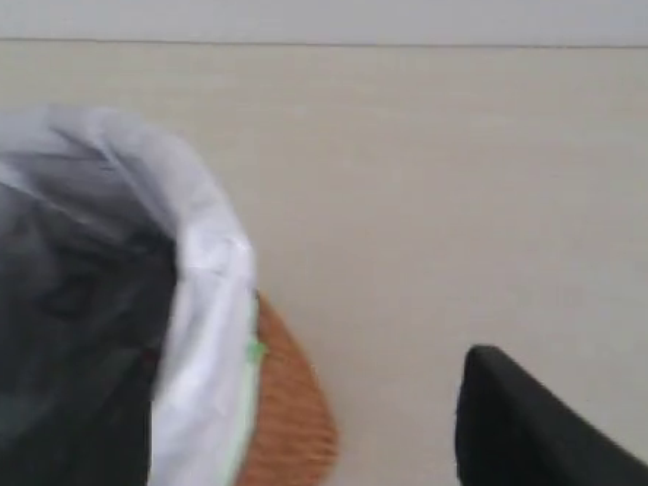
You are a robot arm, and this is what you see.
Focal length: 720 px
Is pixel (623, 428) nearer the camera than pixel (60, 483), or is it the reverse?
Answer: pixel (60, 483)
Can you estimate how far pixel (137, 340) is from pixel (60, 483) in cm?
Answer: 38.0
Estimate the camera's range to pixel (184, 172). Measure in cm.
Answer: 26.4
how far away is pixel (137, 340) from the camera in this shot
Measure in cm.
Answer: 44.9
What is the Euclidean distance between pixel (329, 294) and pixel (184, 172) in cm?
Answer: 26.6
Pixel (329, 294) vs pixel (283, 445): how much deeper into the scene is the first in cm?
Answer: 15.5
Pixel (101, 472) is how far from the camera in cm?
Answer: 9.5
